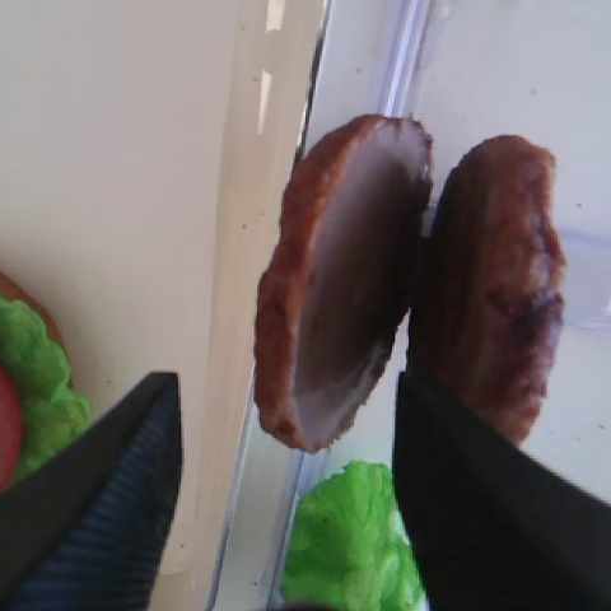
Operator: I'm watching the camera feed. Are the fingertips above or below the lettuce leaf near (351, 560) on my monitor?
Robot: above
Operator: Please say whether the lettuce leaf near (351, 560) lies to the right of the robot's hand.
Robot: yes
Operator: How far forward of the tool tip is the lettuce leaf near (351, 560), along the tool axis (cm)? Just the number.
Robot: 7.5
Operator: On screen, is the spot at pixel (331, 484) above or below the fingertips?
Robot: below
